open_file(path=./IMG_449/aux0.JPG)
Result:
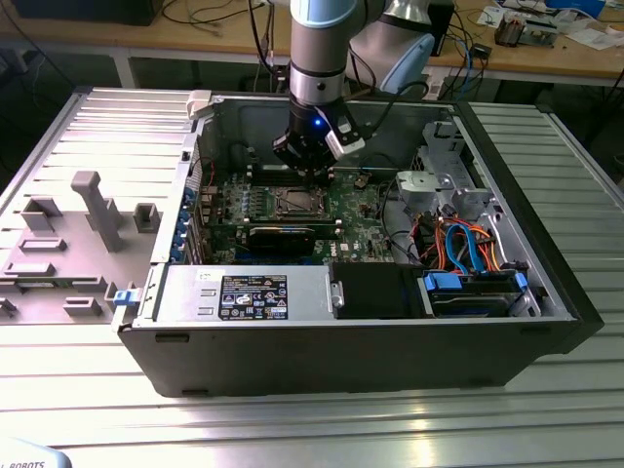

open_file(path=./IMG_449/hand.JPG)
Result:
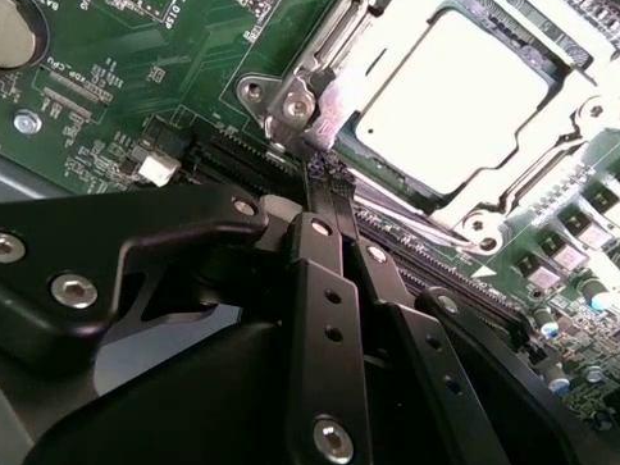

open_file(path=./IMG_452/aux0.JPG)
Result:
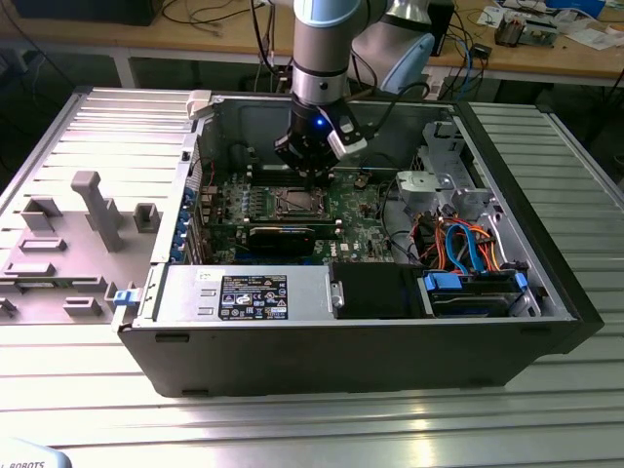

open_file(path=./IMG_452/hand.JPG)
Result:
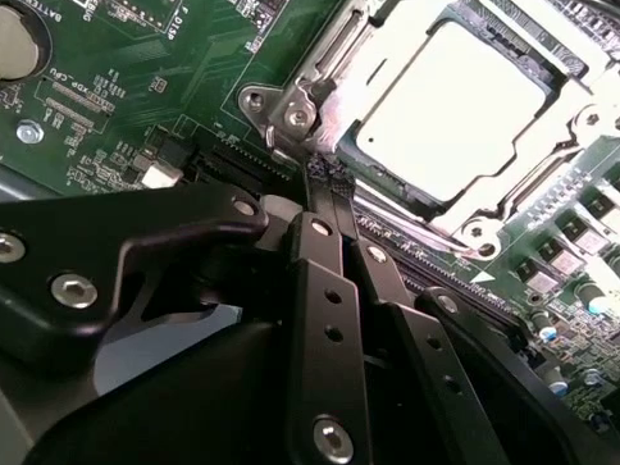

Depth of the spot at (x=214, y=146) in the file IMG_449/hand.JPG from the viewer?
148 mm
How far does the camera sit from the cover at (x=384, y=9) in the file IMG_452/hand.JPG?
129 mm
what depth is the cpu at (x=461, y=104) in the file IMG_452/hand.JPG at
142 mm
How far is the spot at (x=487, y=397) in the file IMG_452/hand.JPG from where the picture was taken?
101 mm
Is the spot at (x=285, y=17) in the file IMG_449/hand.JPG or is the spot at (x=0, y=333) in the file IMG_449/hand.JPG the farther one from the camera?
the spot at (x=285, y=17) in the file IMG_449/hand.JPG
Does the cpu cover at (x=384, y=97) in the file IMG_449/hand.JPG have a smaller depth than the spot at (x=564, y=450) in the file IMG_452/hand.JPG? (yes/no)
no
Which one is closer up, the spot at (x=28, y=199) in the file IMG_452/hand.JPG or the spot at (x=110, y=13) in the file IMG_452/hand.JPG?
the spot at (x=110, y=13) in the file IMG_452/hand.JPG
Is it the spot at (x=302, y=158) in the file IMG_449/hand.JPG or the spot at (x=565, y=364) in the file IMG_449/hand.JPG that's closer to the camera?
the spot at (x=302, y=158) in the file IMG_449/hand.JPG
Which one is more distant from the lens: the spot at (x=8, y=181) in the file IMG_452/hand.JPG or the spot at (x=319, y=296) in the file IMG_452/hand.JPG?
the spot at (x=8, y=181) in the file IMG_452/hand.JPG
